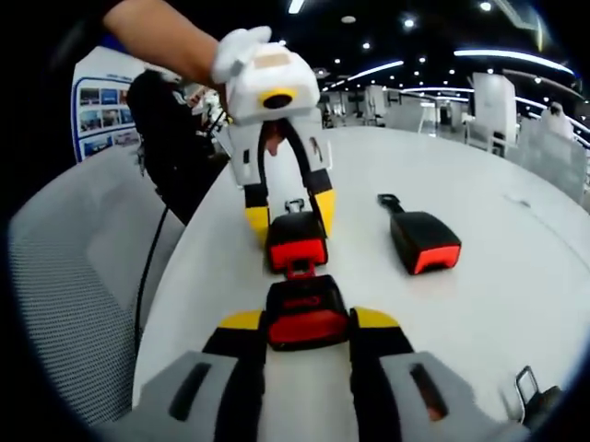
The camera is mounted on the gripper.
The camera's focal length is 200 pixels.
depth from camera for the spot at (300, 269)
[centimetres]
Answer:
Approximately 16.0 centimetres.
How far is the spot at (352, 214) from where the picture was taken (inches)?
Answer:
Approximately 9.5 inches.
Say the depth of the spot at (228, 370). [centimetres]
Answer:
Approximately 4.9 centimetres.
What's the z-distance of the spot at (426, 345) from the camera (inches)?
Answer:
Approximately 3.4 inches.
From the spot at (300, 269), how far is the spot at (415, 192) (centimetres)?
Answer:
Approximately 23.0 centimetres.
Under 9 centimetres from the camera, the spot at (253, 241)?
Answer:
No.
